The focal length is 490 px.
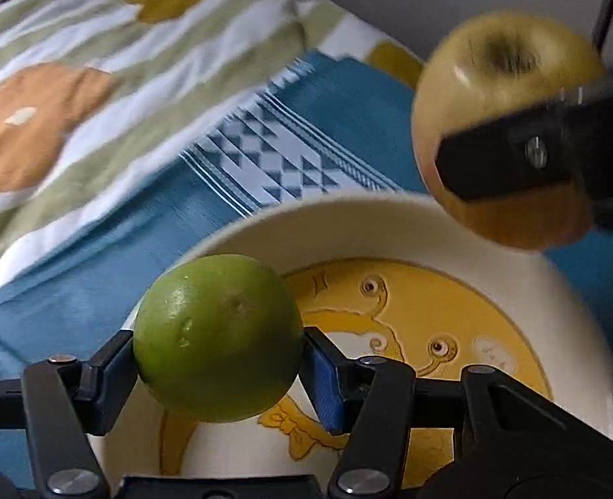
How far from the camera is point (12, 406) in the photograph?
8.7cm

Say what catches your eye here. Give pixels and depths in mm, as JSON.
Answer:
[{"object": "blue patterned cloth", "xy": [294, 161], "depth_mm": 279}, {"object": "cream bowl", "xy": [583, 332], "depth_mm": 178}, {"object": "round green citrus fruit", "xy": [218, 337], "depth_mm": 117}, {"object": "apple", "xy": [507, 88], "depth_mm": 115}]

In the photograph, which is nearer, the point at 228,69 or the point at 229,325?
the point at 229,325

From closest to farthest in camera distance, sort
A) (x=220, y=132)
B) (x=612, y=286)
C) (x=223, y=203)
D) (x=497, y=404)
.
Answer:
(x=497, y=404) → (x=612, y=286) → (x=223, y=203) → (x=220, y=132)

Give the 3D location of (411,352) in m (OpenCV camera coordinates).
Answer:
(0.046, 0.044, 0.208)

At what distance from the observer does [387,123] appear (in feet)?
0.942

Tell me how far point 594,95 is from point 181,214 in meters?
0.226

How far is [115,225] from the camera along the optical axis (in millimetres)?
262

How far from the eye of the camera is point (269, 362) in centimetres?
12.3

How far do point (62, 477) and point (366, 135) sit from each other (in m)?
0.255

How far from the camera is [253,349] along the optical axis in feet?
0.392

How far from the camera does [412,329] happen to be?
0.213 m

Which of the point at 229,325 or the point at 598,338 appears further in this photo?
the point at 598,338

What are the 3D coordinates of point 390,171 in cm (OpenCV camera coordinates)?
(4.7, -4.2, 26.9)

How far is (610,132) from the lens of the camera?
7.2 cm

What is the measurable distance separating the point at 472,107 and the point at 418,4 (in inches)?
31.70

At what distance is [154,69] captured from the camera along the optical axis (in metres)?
0.677

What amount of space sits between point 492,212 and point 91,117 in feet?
2.087
